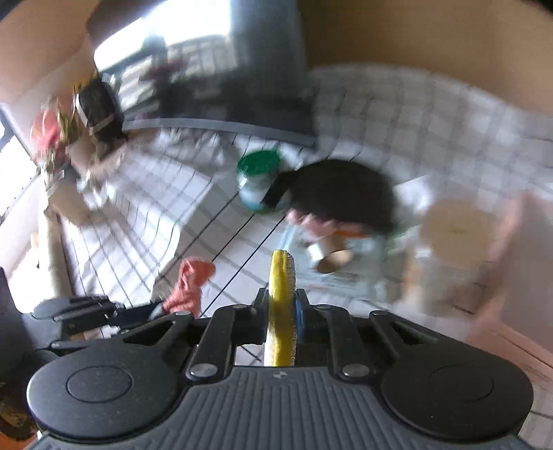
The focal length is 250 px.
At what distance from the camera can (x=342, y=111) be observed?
0.38 meters

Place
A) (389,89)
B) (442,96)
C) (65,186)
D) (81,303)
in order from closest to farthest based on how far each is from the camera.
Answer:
(81,303) < (442,96) < (389,89) < (65,186)

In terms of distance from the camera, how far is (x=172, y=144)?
55.7 cm

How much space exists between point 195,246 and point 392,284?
28.4 cm

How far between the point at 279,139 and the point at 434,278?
0.27 meters

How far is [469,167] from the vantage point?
288 mm

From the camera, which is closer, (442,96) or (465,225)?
(465,225)

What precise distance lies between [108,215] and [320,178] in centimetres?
50.4

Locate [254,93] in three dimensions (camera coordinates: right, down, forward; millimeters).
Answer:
(-35, -197, 321)

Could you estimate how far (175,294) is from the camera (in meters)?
0.21

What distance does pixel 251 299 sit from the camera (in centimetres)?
31.6

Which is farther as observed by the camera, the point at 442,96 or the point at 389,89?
the point at 389,89

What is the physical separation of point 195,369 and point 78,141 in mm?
1062

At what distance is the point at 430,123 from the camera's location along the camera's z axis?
296 millimetres

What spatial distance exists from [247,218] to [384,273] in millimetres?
221

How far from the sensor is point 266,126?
0.35m

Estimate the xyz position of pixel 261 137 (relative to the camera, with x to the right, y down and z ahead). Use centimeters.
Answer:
(-2.8, -14.9, 37.9)

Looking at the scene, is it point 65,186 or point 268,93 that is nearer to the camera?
point 268,93

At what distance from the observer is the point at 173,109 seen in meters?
0.49

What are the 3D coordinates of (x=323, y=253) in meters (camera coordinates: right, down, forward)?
(0.052, 0.022, 0.306)

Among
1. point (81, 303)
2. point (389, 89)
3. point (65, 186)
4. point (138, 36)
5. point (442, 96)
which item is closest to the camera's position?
point (81, 303)

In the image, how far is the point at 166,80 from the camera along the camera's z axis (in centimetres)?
43.2

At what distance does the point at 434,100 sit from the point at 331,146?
188 mm
